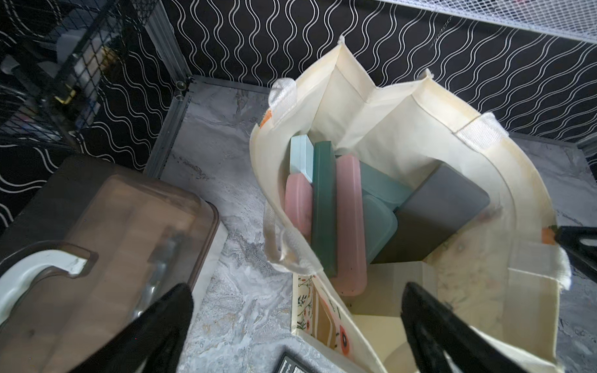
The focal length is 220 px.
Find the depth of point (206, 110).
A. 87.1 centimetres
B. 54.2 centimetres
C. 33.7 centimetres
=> B
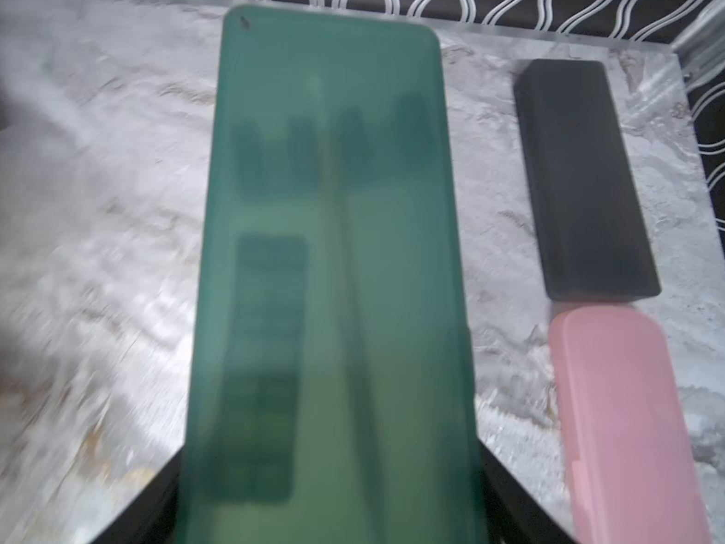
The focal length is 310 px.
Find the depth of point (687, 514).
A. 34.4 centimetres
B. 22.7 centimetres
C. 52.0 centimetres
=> B
